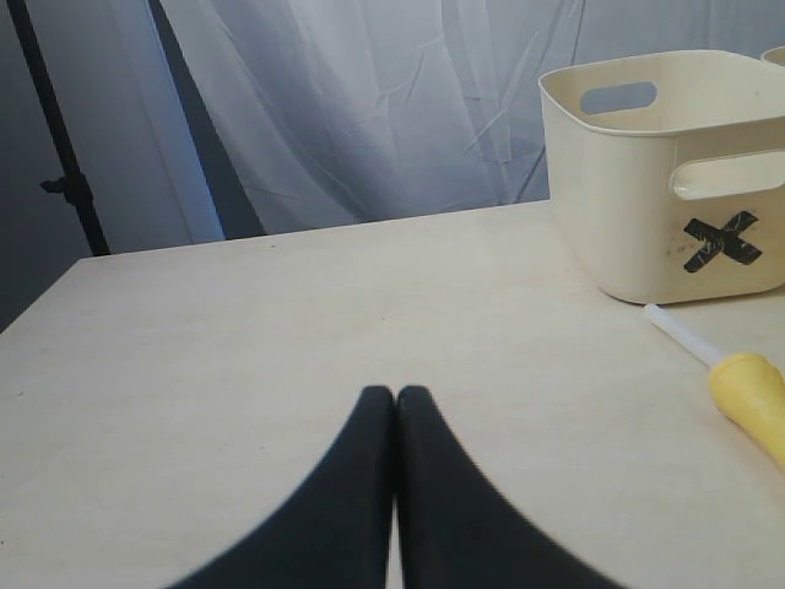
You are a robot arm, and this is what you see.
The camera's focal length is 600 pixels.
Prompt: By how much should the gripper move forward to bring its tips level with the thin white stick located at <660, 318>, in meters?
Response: 0.309

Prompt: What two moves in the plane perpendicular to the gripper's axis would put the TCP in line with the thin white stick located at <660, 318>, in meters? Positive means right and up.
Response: [0.198, -0.122]

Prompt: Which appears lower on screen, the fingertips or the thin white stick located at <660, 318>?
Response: the fingertips

